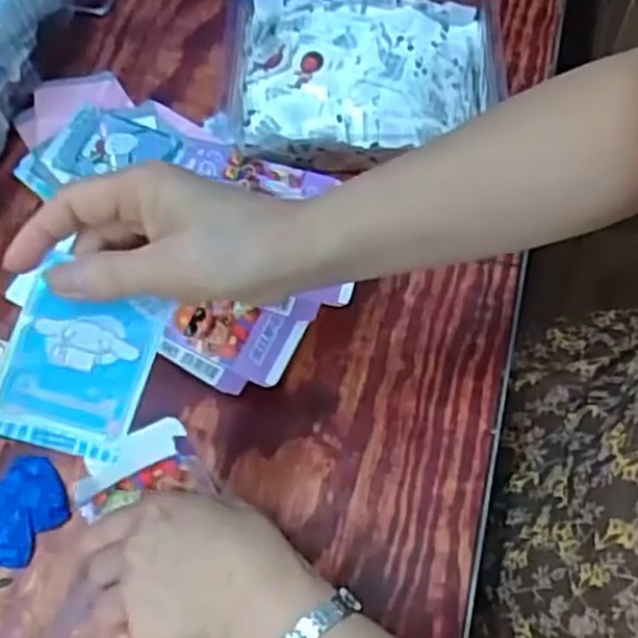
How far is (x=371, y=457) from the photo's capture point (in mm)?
506

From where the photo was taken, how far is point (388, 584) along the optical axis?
18.55 inches

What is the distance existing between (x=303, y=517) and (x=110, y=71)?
423 millimetres

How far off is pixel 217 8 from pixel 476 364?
40.7 centimetres

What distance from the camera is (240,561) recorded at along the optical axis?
1.230 feet

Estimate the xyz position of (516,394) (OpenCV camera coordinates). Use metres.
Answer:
(0.142, 0.054, 0.551)

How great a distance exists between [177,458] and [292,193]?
0.195 meters

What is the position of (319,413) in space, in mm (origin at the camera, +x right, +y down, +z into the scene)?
(1, 64, 533)

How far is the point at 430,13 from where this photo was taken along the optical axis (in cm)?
62.2

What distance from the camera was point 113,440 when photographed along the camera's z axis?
1.249 ft

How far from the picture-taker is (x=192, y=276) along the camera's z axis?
0.368 m

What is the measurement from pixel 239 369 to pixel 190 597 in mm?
164

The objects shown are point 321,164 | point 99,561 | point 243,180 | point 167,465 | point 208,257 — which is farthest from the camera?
point 321,164

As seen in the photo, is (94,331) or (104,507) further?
(104,507)

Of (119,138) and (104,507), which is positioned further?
(119,138)

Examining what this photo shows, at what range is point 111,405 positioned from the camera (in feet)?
1.257

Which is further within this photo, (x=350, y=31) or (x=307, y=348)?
(x=350, y=31)

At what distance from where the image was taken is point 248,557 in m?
0.376

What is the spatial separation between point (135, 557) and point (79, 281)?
5.52 inches

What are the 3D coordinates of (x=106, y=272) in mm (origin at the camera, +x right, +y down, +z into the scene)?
(-98, -22, 370)

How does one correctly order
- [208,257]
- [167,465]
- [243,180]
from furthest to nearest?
[243,180]
[167,465]
[208,257]

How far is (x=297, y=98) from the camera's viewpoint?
59.1cm

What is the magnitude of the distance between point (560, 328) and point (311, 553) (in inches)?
9.63
